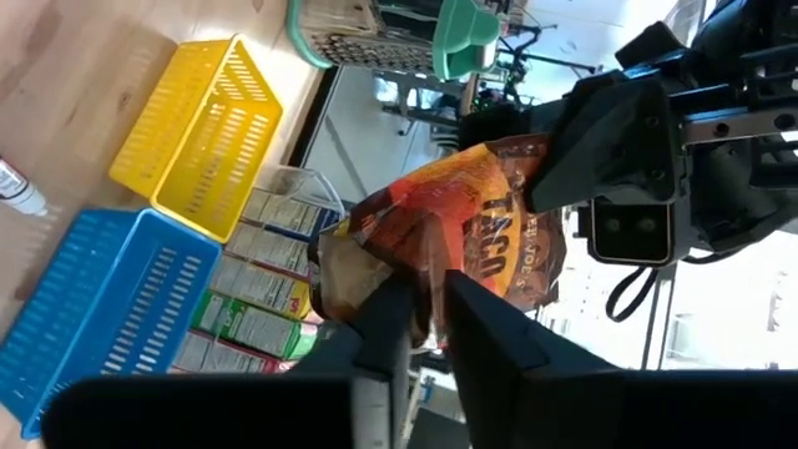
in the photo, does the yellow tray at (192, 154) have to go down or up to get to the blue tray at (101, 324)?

Down.

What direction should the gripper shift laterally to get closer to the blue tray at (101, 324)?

Left.

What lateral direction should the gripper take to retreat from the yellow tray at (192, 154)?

Right.

